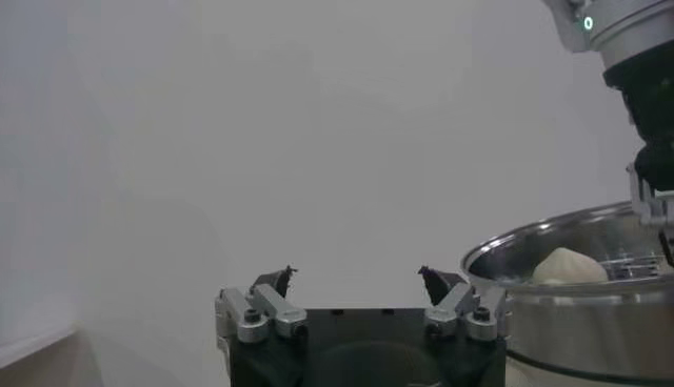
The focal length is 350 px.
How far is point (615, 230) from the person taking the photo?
17.02 inches

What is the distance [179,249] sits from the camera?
67.8 centimetres

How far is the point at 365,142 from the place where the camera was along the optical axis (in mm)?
670

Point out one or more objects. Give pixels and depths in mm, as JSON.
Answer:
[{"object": "baozi", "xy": [569, 266], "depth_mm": 384}, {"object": "steamer", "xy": [569, 320], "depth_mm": 259}]

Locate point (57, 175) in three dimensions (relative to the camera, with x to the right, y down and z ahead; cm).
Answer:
(-55.2, -3.9, 67.3)

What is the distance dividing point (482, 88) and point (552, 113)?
0.150m

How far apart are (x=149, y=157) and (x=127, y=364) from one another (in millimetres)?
418

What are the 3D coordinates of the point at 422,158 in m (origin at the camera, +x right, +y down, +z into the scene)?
(0.164, -0.071, 0.674)

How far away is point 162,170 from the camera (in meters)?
0.673

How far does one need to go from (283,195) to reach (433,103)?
13.40 inches

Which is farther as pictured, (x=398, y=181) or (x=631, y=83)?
(x=398, y=181)

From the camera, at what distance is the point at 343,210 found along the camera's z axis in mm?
675

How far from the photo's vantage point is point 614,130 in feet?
2.272

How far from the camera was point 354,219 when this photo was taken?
675 mm

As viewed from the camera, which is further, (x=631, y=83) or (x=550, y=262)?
(x=550, y=262)

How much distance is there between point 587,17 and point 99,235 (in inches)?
31.95

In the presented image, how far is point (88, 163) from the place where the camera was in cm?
67.3

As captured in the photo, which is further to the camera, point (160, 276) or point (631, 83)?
point (160, 276)
